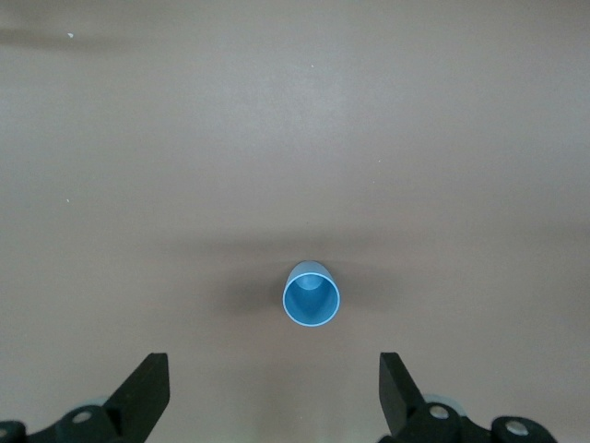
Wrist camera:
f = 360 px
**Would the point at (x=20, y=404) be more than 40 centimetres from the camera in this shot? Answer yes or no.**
yes

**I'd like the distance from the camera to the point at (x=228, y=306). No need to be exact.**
60 centimetres

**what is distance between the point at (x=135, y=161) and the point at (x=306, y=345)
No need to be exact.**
41 centimetres

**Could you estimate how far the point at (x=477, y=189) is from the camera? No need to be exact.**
56 centimetres

